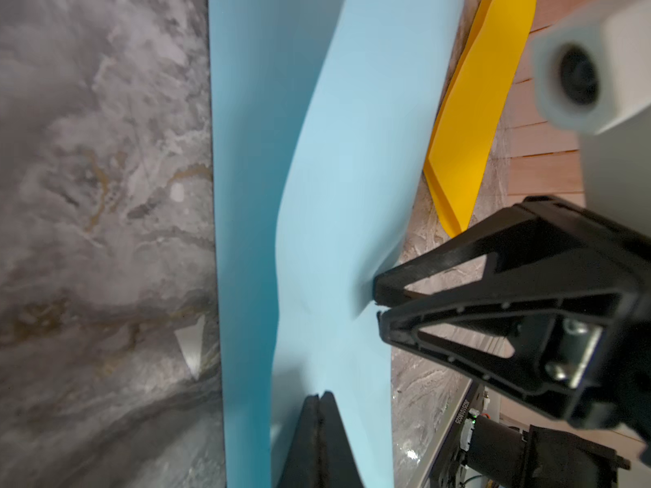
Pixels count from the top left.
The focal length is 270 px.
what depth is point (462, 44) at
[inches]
Around 9.4 in.
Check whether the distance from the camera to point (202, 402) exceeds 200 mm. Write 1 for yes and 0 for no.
0
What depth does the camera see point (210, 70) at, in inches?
The camera is 3.3 in from point (210, 70).
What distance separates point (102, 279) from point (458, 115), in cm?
Straight line: 25.5 cm.
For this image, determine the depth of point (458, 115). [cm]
The camera is 22.9 cm from point (458, 115).
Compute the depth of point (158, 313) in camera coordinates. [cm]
7.9 cm.
